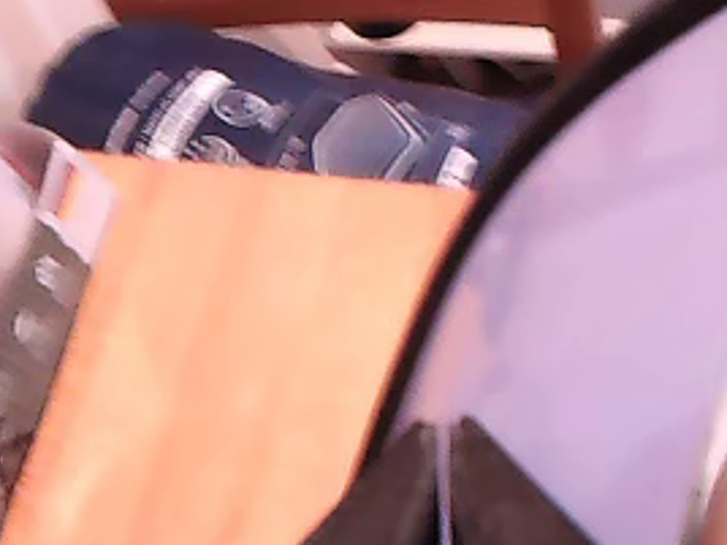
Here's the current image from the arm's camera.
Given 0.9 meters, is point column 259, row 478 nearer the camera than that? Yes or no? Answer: yes
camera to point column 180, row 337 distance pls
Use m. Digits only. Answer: 0.532
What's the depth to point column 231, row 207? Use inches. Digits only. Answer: 21.8
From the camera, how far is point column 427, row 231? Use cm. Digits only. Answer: 52.8
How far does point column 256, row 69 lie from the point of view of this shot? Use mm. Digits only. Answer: 703
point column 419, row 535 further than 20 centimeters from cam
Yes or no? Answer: no
